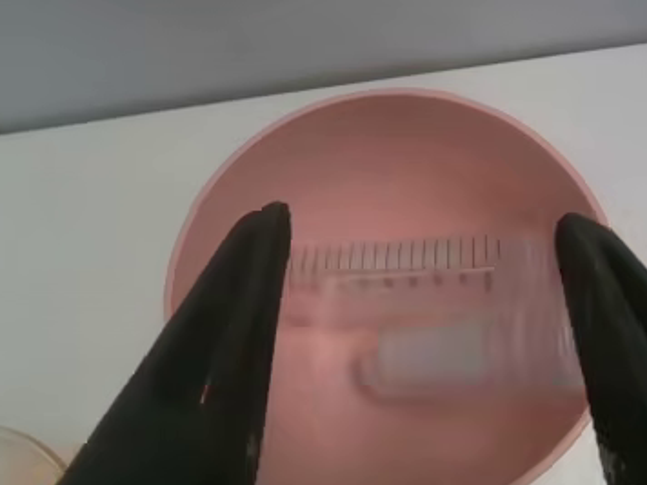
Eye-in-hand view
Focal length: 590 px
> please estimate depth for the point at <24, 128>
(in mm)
About 341 millimeters.
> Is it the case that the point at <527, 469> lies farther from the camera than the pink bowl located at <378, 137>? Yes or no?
No.
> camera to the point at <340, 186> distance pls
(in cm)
About 24.7 centimeters.
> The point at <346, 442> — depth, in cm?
About 21.6 centimeters.
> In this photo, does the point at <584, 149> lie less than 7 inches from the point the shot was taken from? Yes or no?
No.
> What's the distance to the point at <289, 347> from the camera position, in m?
About 0.237 meters.
